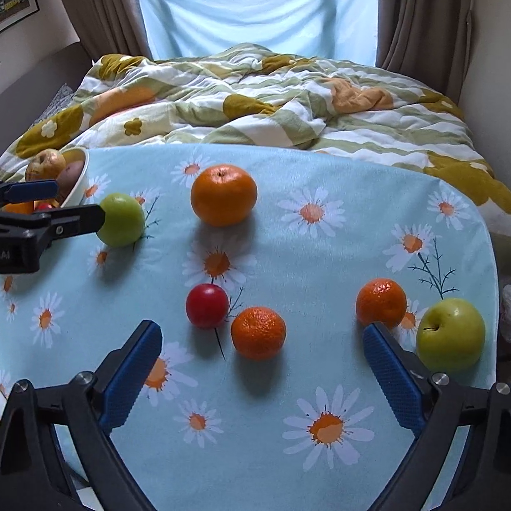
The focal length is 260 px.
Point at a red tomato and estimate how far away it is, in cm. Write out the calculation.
Pixel: (207, 303)
Edges: (207, 284), (207, 328)
Size in the image = 328 - 284 = 44 px
Physical size ~ 3.1 cm
Depth = focal length * physical size / size in the image = 260 * 3.1 / 44 = 18.3 cm
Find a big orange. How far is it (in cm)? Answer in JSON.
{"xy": [223, 194], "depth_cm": 19.8}
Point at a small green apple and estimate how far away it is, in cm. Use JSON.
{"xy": [121, 227], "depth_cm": 20.7}
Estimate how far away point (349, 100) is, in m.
0.621
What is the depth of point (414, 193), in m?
0.233
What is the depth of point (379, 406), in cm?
14.2
